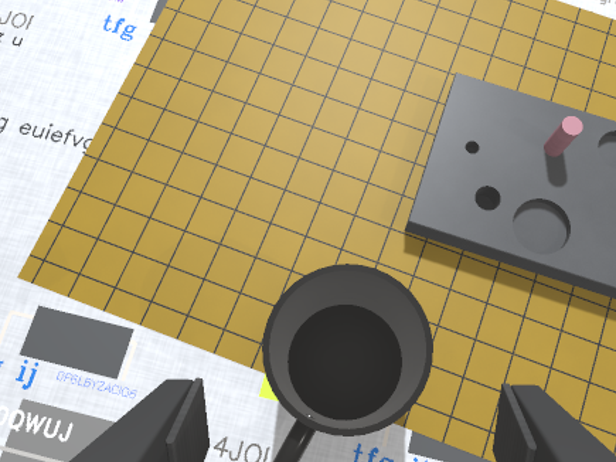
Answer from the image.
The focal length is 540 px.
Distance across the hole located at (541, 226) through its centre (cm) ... 3.6 centimeters
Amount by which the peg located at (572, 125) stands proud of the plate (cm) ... 2.9 centimeters
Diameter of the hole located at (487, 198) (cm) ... 1.6 centimeters
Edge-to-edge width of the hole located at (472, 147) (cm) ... 0.9 centimeters
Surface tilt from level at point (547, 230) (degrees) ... 0°
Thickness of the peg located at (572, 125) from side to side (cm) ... 1.2 centimeters
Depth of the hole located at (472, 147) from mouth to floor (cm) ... 0.8 centimeters
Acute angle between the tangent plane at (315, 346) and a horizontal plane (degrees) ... 0°
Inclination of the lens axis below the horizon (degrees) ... 72°
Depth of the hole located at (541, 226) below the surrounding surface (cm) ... 0.6 centimeters
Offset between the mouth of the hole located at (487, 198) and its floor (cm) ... 1.6 centimeters
